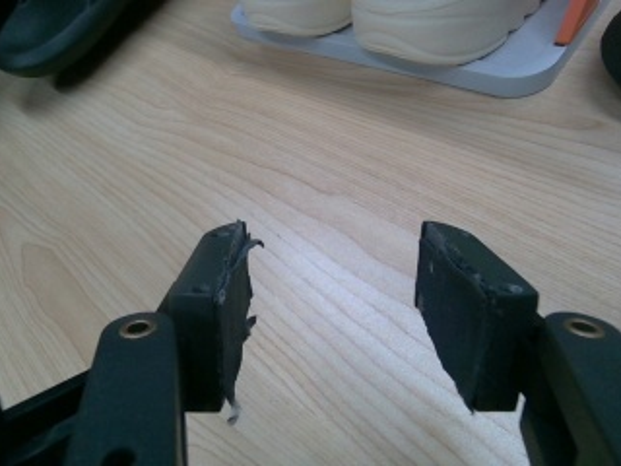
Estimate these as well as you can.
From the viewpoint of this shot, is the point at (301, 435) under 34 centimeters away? yes
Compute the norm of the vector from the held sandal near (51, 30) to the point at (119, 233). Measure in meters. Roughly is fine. Roughly 0.23 meters.
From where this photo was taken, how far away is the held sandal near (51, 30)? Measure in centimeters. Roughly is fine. That's 35 centimeters.
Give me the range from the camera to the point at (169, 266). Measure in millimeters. Its depth is about 216 millimeters.
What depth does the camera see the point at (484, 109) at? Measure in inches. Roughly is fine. I'd estimate 9 inches.
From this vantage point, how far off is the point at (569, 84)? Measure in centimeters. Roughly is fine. Around 22 centimeters.
